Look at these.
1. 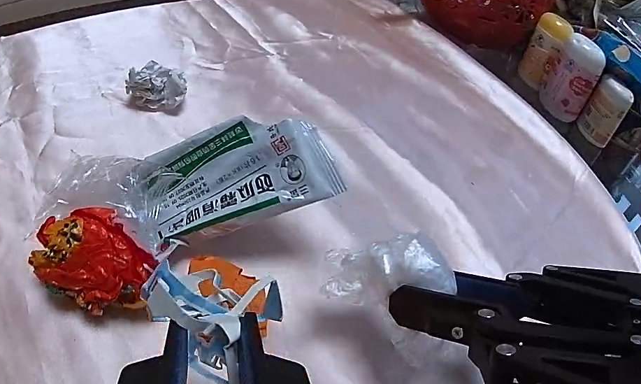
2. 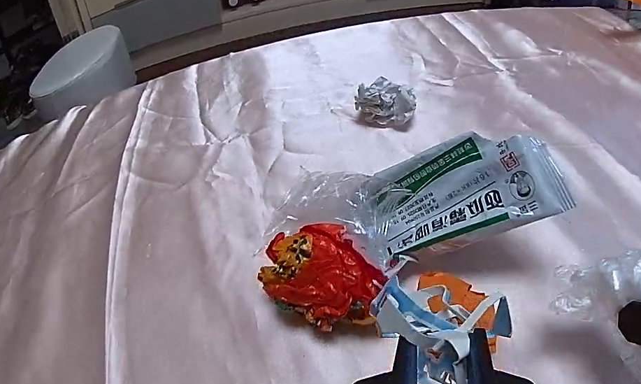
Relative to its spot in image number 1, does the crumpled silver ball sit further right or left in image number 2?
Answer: Right
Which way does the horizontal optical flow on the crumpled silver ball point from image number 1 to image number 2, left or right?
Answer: Right
